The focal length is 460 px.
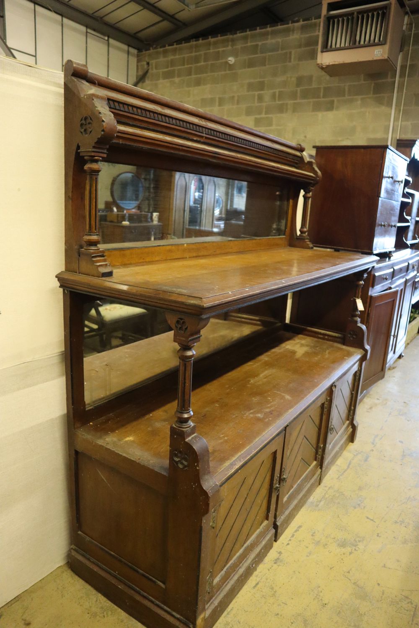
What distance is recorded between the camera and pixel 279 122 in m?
5.60

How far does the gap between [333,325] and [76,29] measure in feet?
17.0

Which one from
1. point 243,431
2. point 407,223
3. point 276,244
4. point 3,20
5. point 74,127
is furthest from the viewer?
point 3,20

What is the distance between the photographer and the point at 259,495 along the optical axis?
5.82 ft

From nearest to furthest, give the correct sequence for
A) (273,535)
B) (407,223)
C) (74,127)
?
(74,127) → (273,535) → (407,223)

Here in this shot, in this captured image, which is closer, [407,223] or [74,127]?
[74,127]

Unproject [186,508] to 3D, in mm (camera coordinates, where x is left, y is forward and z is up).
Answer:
(70, 1371, -585)

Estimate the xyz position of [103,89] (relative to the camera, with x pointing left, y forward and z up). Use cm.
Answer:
(32, 138, 68)

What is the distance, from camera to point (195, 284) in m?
1.38

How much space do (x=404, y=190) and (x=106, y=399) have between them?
3.17m

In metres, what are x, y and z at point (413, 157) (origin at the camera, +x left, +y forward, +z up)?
(-1.88, 4.23, 1.45)

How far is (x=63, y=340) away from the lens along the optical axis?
1.63 m

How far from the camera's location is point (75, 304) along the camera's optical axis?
155cm

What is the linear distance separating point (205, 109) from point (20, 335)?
555cm

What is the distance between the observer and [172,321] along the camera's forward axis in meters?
1.24

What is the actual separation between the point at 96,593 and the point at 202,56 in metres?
6.28

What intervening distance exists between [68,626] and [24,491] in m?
0.48

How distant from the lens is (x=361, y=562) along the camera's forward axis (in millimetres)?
1951

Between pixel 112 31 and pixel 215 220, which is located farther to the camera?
pixel 112 31

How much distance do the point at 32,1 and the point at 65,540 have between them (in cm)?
569

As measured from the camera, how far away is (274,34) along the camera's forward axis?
18.0ft

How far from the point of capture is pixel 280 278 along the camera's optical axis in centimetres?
161

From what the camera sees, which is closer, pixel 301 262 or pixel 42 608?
pixel 42 608
